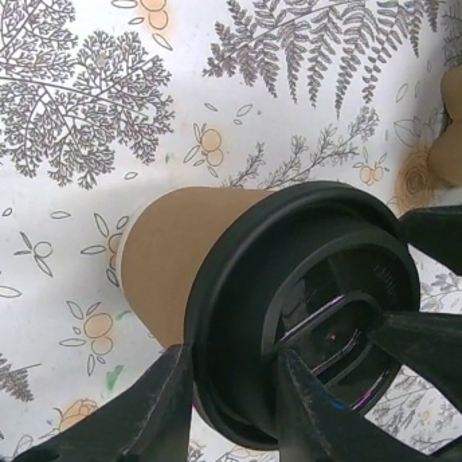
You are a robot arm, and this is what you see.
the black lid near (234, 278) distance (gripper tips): 2.4cm.
